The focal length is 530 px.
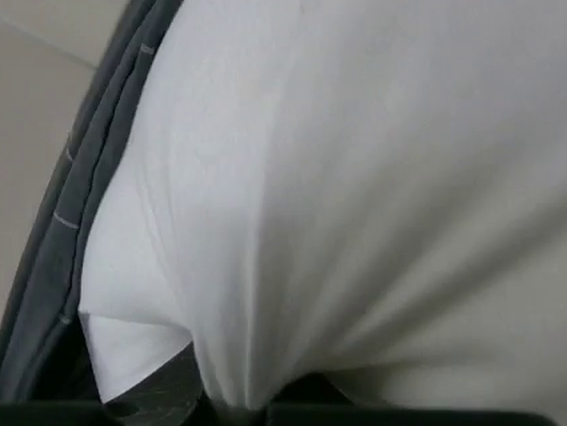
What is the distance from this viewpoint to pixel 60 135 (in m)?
0.883

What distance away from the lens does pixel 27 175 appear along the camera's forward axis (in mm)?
838

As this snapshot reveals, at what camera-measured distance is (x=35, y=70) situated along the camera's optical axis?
0.857 m

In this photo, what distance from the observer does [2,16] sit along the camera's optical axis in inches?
30.15

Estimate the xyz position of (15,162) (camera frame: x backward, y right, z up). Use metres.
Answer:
(-0.824, -0.427, 0.080)

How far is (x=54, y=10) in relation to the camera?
2.425 feet

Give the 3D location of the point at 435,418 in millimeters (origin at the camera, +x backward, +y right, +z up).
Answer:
(-33, 10, -13)

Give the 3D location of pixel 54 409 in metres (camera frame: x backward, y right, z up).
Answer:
(-0.033, -0.015, -0.013)

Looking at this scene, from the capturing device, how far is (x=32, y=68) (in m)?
0.854

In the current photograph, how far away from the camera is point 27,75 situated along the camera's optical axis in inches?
33.36

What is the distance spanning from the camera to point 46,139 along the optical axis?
865 mm

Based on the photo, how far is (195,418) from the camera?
0.225 ft
